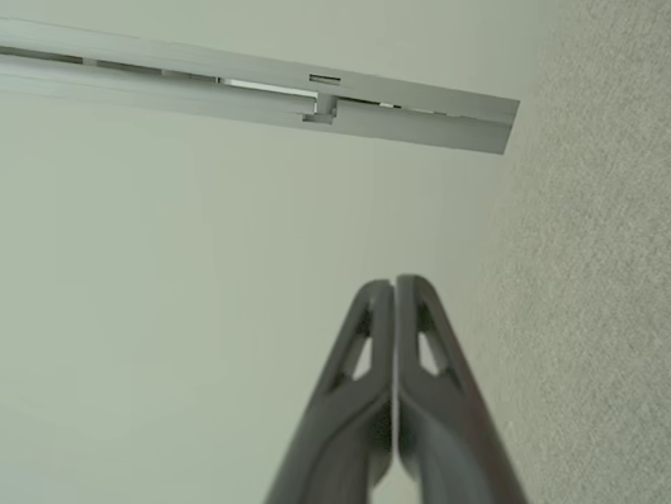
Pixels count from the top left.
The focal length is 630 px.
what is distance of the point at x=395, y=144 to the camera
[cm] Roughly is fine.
75
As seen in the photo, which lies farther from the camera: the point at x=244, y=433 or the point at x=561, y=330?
point at x=244, y=433
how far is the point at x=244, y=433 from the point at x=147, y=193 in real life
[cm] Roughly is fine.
45
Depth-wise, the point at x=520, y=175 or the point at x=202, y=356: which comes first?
point at x=520, y=175
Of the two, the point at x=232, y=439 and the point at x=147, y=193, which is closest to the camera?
point at x=147, y=193
